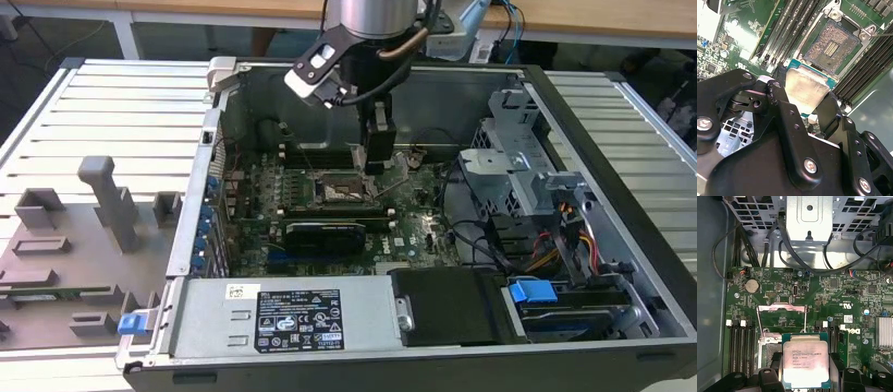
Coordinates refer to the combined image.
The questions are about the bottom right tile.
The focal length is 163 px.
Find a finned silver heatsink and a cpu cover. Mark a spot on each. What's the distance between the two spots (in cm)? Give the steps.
Finned silver heatsink: at (891, 331), depth ≈ 23.0 cm
Cpu cover: at (781, 307), depth ≈ 24.2 cm
Difference in the image plane ≈ 16.3 cm
Depth difference = 24.2 − 23.0 = 1.2 cm
Total distance = √(difference in the image plane² + depth difference²) = √(16.3² + 1.2²) = 16.3 cm
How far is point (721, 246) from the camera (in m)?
0.229
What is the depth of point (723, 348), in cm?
24.0
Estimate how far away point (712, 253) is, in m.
0.206
